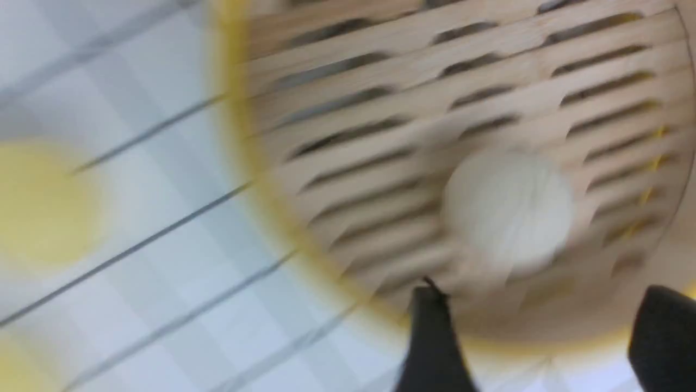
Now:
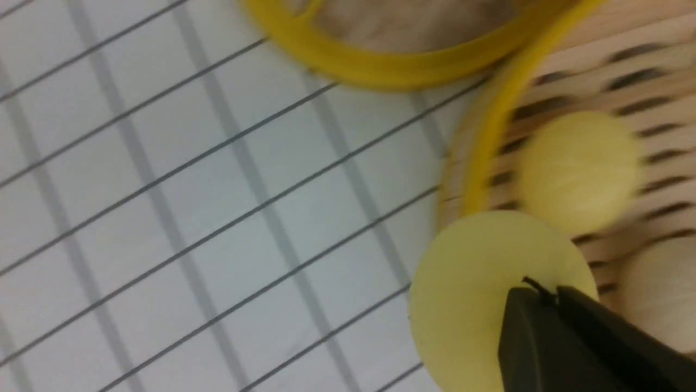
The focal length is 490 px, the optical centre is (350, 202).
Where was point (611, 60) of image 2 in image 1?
out of view
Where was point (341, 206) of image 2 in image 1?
[133, 99]
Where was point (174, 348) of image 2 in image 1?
out of view
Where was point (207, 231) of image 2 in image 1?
out of view
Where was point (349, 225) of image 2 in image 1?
[143, 122]
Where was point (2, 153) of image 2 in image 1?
out of view
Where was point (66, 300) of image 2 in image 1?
out of view
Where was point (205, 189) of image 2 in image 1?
out of view
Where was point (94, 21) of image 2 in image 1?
out of view
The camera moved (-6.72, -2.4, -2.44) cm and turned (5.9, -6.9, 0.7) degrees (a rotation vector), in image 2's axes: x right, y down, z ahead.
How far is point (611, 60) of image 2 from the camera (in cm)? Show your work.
Match in image 1: out of view, so can't triangulate
Depth ≈ 23.2 cm
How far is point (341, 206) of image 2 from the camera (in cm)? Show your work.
Match in image 1: (133, 99)
Lens distortion: small
Without the rotation = (133, 99) rotated by (-5.9, 6.9, -0.7) degrees = (202, 156)
Disparity in x = 202 − 341 = -139 px
Pixels from centre = 202 − 350 = -148 px
Depth = (focal length × move right − pixels from centre × move ahead) ÷ disparity = (490 × (-6.72) − (-148) × (-2.44)) ÷ (-139) = (-3292.8 − 361.12) ÷ (-139) = -3653.92 ÷ (-139) = 26.3 cm
